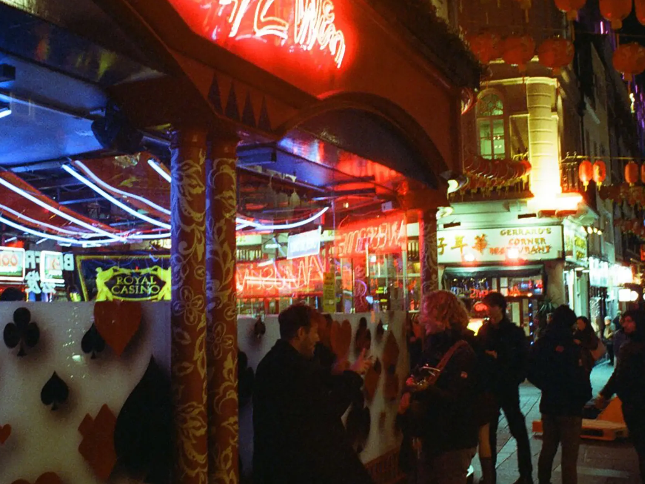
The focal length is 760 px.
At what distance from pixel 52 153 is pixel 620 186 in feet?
66.1

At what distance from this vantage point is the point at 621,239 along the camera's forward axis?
4246 centimetres

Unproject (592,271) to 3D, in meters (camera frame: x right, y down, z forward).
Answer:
(11.52, 1.27, 32.21)

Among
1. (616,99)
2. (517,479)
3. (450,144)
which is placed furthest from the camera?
(616,99)

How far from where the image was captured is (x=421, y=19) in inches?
341

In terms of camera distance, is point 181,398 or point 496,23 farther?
point 496,23

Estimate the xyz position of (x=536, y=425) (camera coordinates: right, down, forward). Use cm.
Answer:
(363, 311, 1283)

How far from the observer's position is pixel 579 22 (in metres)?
31.2

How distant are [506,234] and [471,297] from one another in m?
2.49

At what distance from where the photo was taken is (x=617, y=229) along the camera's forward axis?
41.1 m

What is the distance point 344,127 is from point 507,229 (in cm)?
1680

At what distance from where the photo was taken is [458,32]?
9.89 m

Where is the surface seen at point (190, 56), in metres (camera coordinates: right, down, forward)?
(-0.87, -1.23, 5.00)

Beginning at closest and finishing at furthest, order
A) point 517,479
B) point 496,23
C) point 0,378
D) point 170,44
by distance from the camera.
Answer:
point 0,378 → point 170,44 → point 517,479 → point 496,23

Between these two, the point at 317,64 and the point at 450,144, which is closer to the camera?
the point at 317,64

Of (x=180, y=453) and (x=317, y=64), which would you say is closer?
(x=180, y=453)

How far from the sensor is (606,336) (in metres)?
32.7

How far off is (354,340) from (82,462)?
3.57 m

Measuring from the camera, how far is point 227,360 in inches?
209

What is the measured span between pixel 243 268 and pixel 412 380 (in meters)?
7.06

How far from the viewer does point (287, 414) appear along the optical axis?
426 centimetres

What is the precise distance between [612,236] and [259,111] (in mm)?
36558

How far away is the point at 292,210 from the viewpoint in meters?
11.9
